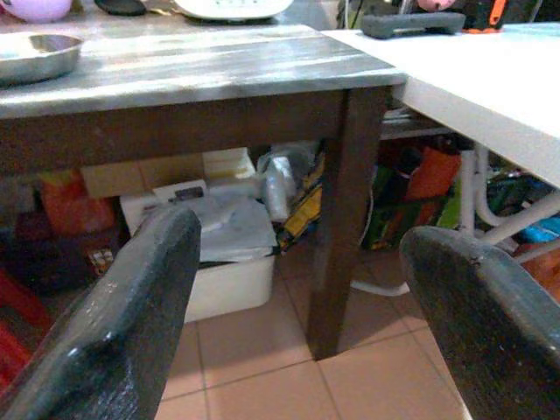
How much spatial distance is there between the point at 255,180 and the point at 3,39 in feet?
2.18

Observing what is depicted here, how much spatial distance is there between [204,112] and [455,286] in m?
0.39

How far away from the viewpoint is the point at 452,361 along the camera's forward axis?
0.08 m

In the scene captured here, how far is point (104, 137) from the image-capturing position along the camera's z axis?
0.41 m

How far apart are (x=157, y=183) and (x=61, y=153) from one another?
55.1 centimetres

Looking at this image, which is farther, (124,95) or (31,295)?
(31,295)

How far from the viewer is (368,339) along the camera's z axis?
0.94 meters

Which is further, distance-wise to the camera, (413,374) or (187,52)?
(413,374)

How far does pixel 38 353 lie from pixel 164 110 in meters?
0.39

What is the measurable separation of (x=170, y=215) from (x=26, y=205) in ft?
3.83

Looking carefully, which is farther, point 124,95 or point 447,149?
point 447,149

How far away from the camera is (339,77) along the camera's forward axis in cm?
42.4

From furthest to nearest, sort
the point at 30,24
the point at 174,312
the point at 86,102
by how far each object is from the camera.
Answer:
the point at 30,24 → the point at 86,102 → the point at 174,312

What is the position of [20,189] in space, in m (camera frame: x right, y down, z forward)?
(-0.756, -0.058, 1.017)

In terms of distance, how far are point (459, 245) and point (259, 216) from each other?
0.86 meters

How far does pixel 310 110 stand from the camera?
1.550ft

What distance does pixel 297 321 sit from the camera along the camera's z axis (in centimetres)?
97.6

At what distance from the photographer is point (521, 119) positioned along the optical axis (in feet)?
1.07

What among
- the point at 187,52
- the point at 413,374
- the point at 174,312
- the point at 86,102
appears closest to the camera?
the point at 174,312

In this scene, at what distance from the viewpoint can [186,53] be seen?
20.09 inches

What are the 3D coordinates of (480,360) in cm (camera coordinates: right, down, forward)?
(4.0, 3.0, 7.1)

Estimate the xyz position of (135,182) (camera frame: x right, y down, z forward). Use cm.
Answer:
(-38.7, -7.1, 93.1)

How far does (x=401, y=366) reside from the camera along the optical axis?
2.889ft
